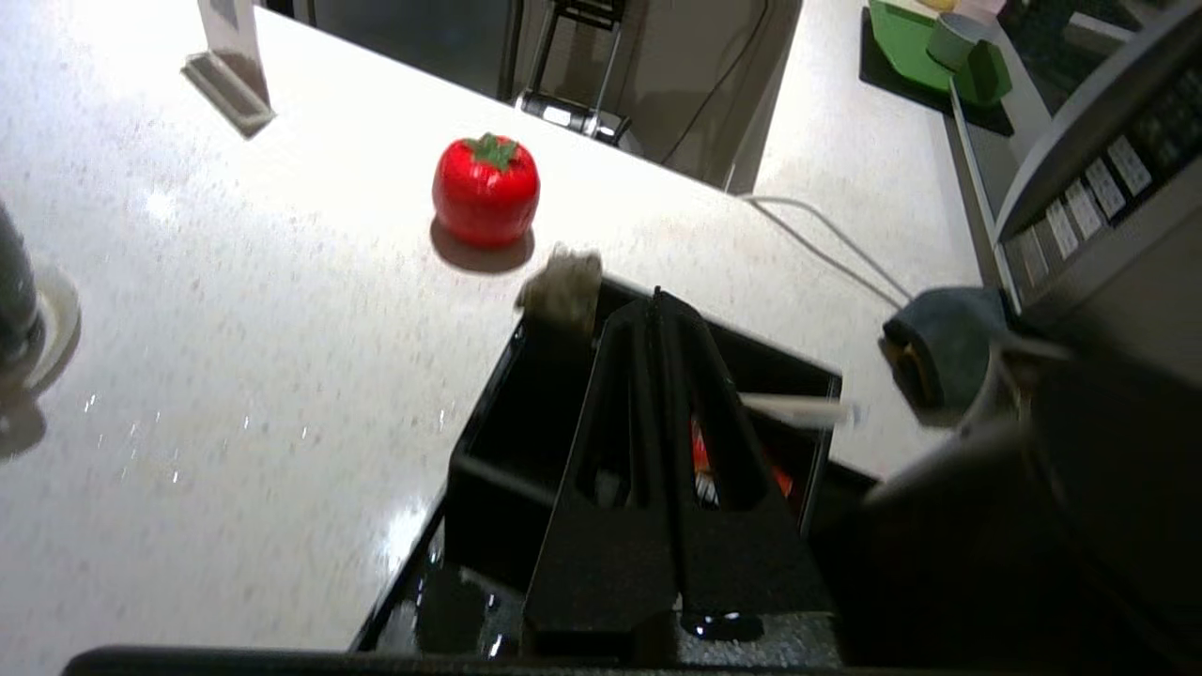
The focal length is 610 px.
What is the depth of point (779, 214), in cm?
54.8
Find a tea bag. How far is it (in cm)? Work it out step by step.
Position in the image: (562, 285)
Opposite edges: (536, 274), (597, 297)
Apparent span = sqrt((597 - 536)**2 + (297 - 274)**2) = 65 px
Actual span ~ 3.3 cm
Depth = focal length * actual span / apparent span = 610 * 3.3 / 65 = 31.0 cm
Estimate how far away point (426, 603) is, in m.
0.279
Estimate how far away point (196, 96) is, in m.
0.477
